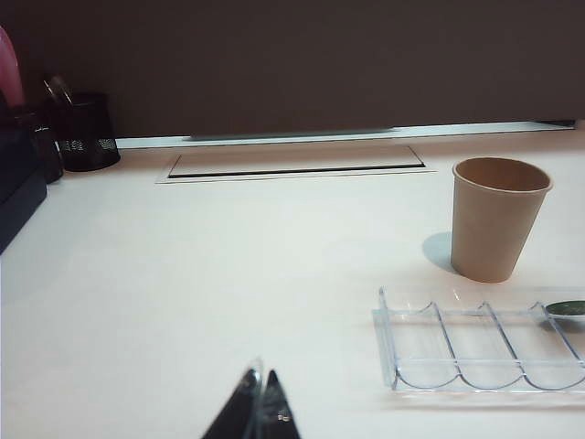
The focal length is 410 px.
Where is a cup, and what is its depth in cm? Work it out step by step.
Location: (499, 220)
Endpoints: (500, 282), (503, 158)
Span in pixels = √((503 − 500)² + (282 − 158)²) = 124 px
Actual span ≈ 11.0 cm
Depth = focal length × actual span ÷ span in pixels = 410 × 11.0 ÷ 124 = 36.4 cm
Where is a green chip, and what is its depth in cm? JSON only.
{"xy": [567, 308], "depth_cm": 31.3}
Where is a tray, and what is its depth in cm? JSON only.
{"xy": [410, 353], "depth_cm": 29.6}
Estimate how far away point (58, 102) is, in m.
0.59
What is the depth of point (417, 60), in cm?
64.4
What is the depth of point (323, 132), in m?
0.70
